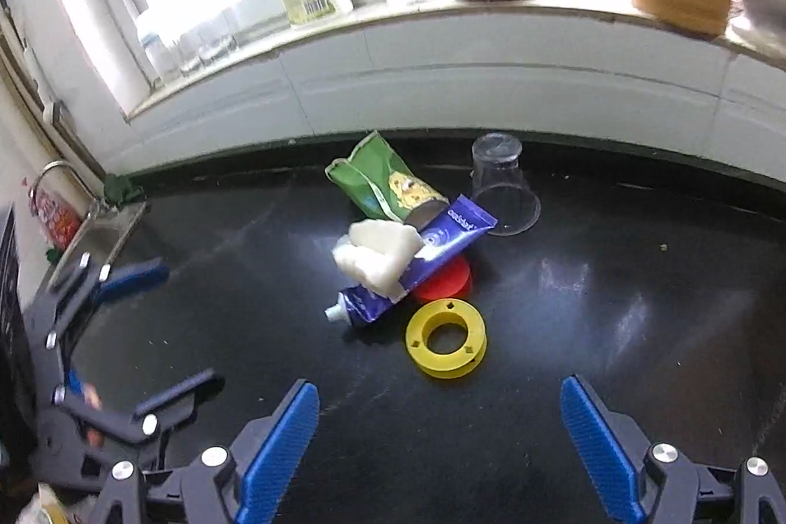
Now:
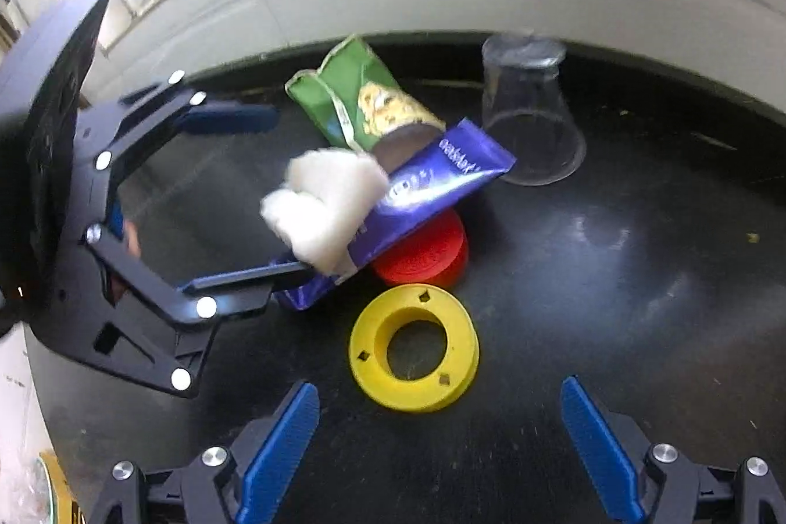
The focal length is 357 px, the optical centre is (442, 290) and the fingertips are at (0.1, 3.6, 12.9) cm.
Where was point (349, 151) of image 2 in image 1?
[392, 220]
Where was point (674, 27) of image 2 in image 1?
[596, 112]
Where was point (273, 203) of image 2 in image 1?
[346, 252]
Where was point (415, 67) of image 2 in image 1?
[418, 155]
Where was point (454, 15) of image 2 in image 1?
[447, 117]
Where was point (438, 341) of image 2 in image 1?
[460, 336]
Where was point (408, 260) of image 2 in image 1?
[435, 286]
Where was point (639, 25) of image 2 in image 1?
[572, 114]
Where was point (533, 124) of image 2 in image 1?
[505, 193]
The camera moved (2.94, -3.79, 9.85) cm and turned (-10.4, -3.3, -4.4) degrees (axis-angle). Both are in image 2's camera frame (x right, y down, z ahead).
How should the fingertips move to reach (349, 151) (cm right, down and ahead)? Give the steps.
In image 1: (392, 220)
Lens distortion: too large to triangulate
Depth ≈ 19.2 cm
Right of the camera ≈ -5.4 cm
Down from the camera ≈ -8.1 cm
Offset = (right, down, depth) − fingertips = (-5.4, -8.1, 19.2) − (0.1, 3.6, 12.9) = (-5.5, -11.7, 6.3) cm
Would the fingertips close on that exact spot? no
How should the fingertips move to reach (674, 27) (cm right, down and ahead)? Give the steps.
In image 1: (596, 112)
Lens distortion: too large to triangulate
Depth ≈ 13.8 cm
Right of the camera ≈ 14.2 cm
Down from the camera ≈ -16.2 cm
Offset = (right, down, depth) − fingertips = (14.2, -16.2, 13.8) − (0.1, 3.6, 12.9) = (14.1, -19.8, 0.9) cm
Would the fingertips close on that exact spot? no
